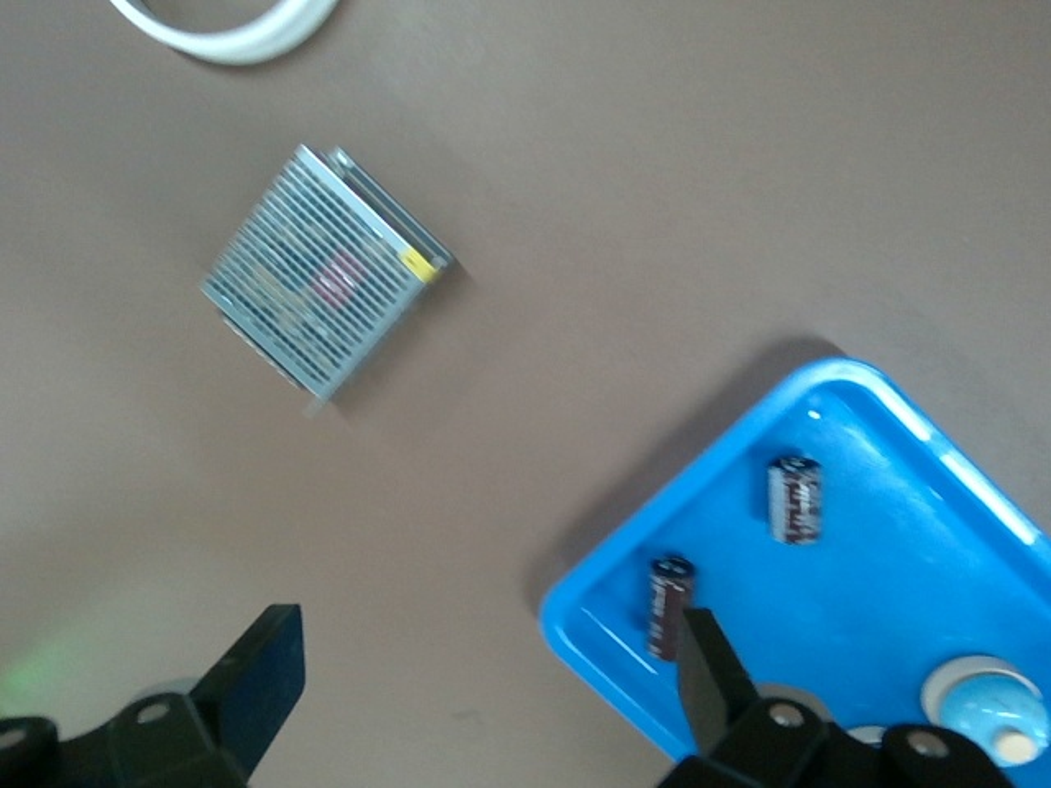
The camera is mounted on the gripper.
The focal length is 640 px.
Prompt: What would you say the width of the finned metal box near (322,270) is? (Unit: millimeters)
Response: 105 millimeters

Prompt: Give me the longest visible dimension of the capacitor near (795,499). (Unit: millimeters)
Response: 51 millimeters

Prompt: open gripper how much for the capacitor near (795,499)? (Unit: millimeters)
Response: 28 millimeters

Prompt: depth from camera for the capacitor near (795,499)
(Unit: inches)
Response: 14.5 inches

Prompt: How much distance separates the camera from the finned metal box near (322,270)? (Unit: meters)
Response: 0.368 meters

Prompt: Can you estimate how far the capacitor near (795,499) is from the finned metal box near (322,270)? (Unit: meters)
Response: 0.305 meters

